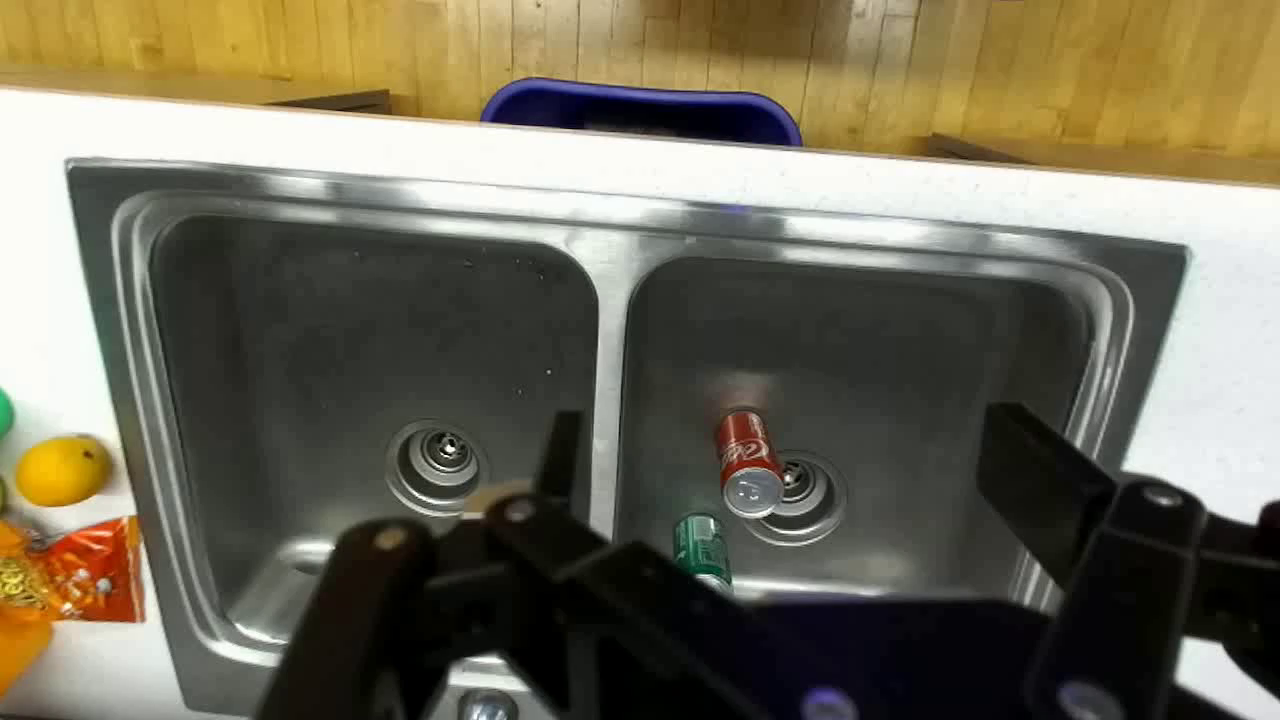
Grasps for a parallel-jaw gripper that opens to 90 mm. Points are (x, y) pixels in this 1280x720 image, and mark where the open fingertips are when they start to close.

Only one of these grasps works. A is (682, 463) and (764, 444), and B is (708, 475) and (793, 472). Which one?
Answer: B

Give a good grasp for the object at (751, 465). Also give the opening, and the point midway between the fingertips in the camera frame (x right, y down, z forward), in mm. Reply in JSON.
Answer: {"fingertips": [[711, 478], [791, 468]], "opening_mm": 73, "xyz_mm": [96, 112, 670]}

